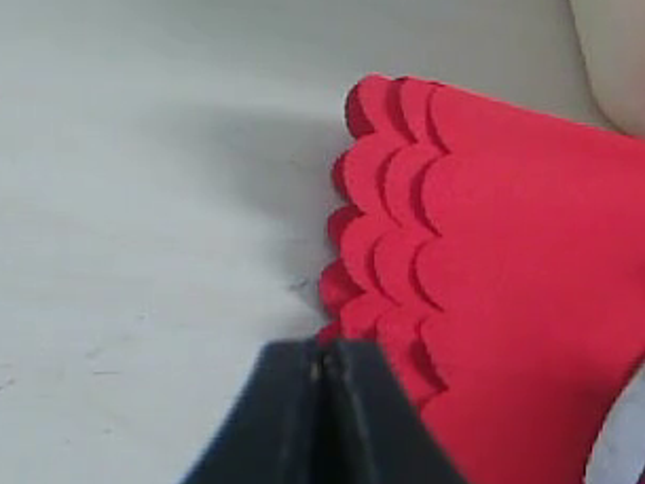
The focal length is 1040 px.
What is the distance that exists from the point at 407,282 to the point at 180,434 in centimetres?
10.4

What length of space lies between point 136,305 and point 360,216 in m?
0.095

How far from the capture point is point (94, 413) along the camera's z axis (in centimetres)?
33.8

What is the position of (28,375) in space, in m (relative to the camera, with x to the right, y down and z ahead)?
(-0.095, 0.043, 0.345)

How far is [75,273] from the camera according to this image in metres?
0.381

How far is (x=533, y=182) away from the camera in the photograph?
17.38 inches

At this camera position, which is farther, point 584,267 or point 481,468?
point 584,267

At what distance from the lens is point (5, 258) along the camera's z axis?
38.3cm

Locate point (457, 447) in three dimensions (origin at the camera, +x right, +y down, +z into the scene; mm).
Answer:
(43, 65, 341)

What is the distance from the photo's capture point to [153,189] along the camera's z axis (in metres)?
0.424

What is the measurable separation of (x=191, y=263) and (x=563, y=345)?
140mm

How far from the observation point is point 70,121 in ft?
1.473

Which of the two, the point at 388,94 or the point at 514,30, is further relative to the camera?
the point at 514,30

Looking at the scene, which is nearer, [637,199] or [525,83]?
[637,199]

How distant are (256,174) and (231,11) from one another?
0.138 metres

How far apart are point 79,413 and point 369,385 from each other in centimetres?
25.0

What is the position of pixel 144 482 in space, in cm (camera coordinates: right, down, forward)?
(-5.3, 7.2, 32.2)

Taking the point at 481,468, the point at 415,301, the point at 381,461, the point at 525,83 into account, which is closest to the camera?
the point at 381,461

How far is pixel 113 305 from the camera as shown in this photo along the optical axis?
0.373 meters

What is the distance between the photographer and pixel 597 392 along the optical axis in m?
0.366

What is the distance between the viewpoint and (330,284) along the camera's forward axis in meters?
0.388

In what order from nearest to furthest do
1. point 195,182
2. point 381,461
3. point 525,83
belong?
1. point 381,461
2. point 195,182
3. point 525,83

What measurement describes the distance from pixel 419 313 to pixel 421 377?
28 mm
